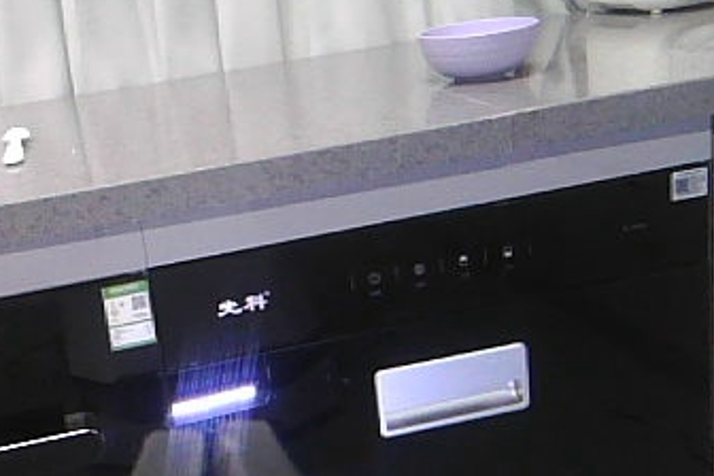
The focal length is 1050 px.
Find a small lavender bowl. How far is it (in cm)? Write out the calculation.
Location: (487, 47)
Opposite edges: (421, 48), (530, 48)
Size in the image = 530 - 421 = 109 px
Actual size ~ 11.6 cm
Depth = focal length * actual size / size in the image = 1050 * 11.6 / 109 = 111.7 cm
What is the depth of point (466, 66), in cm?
117.0
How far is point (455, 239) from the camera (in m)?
1.05
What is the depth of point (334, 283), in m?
1.04
